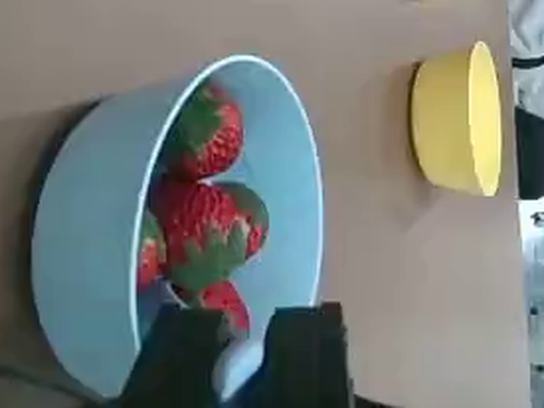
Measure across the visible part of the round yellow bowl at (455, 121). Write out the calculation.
Real span ≈ 10.2 cm
Opposite edges: (451, 51), (459, 190)
Span in pixels = √((459 − 451)² + (190 − 51)²) = 139 px
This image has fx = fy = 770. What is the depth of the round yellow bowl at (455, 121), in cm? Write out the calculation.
Distance from the camera = focal length × real span ÷ span in pixels = 770 × 10.2 ÷ 139 = 56.5 cm
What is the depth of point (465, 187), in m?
0.561
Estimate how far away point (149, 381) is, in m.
0.117
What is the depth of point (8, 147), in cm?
21.7
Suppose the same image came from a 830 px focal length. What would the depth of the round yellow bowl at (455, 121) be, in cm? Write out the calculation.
Distance from the camera = focal length × real span ÷ span in pixels = 830 × 10.2 ÷ 139 = 60.9 cm
